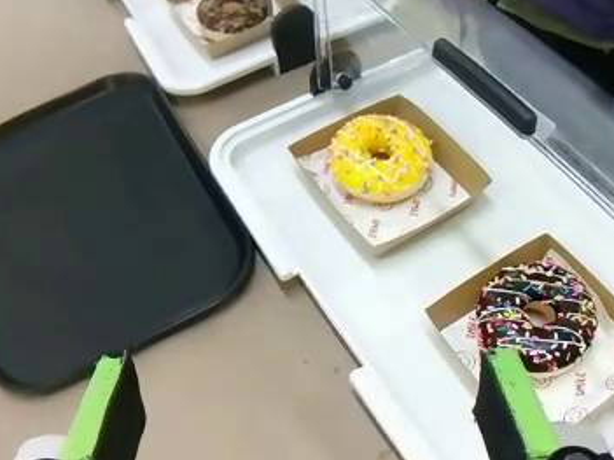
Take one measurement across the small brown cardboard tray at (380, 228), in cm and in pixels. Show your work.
Real size: about 12.9 cm
Opposite edges: (326, 205), (448, 137)
Size in pixels = sqrt((448 - 326)^2 + (205 - 137)^2) = 140 px
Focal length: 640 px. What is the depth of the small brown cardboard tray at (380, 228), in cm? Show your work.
Depth = focal length * real size / size in pixels = 640 * 12.9 / 140 = 59.0 cm
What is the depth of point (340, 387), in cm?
46.7
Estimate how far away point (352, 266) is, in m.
0.533
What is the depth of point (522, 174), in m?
0.553
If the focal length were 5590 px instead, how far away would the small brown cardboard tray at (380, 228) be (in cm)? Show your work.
Depth = focal length * real size / size in pixels = 5590 * 12.9 / 140 = 515.1 cm
